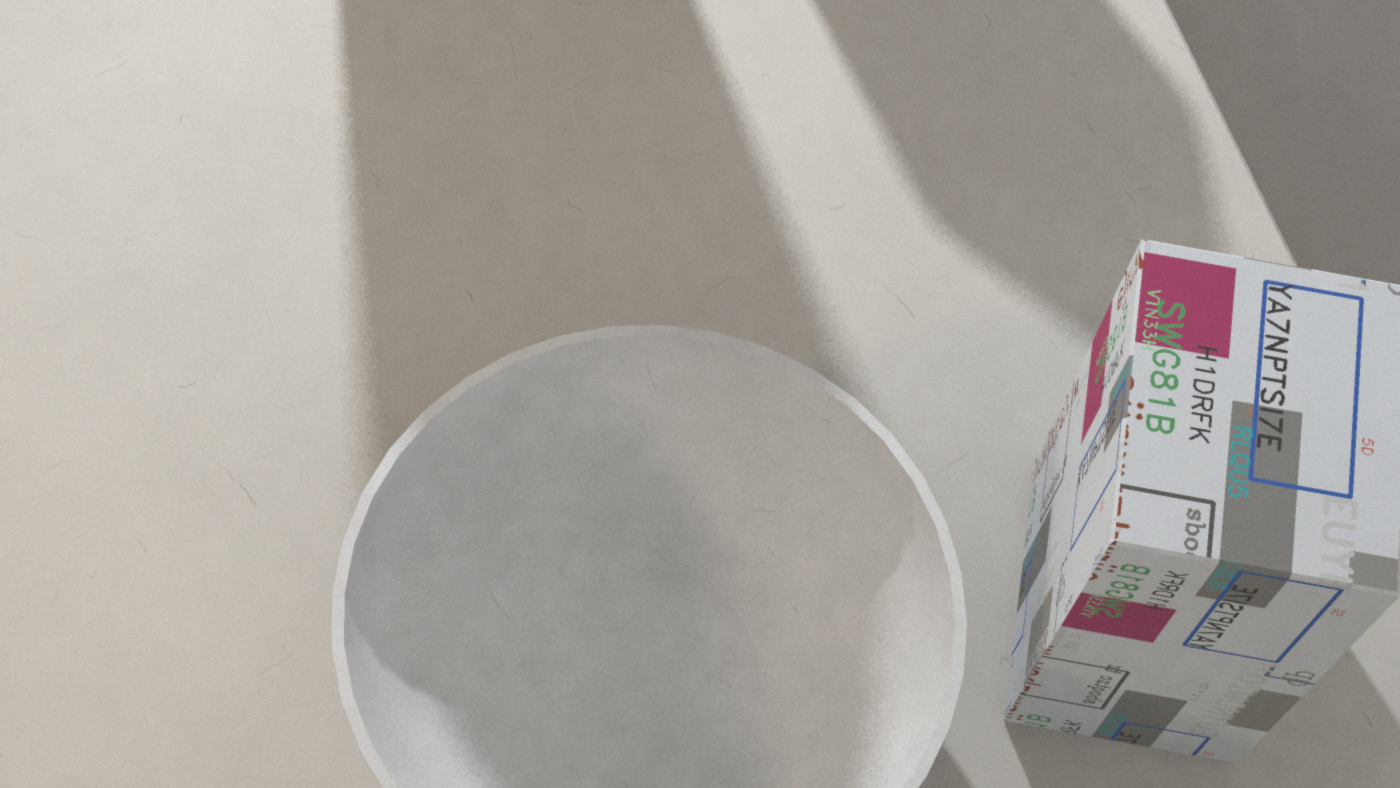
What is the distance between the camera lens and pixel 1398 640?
64.8 centimetres

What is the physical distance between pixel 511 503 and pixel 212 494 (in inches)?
3.42

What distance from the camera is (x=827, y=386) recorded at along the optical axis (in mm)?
606

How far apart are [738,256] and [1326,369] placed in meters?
0.21

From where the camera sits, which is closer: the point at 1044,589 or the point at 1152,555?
the point at 1152,555

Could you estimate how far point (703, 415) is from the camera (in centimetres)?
62.9

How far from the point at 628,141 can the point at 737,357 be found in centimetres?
11.7

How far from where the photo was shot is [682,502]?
25.25 inches

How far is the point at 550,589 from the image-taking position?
63.5 centimetres

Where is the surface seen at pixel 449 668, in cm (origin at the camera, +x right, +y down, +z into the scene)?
(-6.7, 7.3, 61.5)

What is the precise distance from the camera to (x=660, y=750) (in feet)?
2.03

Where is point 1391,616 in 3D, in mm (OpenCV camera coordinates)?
(195, 63, 651)

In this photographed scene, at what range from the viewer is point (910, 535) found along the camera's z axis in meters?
0.60

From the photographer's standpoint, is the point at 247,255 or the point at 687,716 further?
the point at 247,255

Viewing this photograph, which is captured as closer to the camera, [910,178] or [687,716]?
[687,716]

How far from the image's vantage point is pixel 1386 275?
48.68 inches

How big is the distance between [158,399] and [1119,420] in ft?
0.93

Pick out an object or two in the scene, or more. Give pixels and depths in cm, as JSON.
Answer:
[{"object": "box", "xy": [1211, 504], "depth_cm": 51.5}]
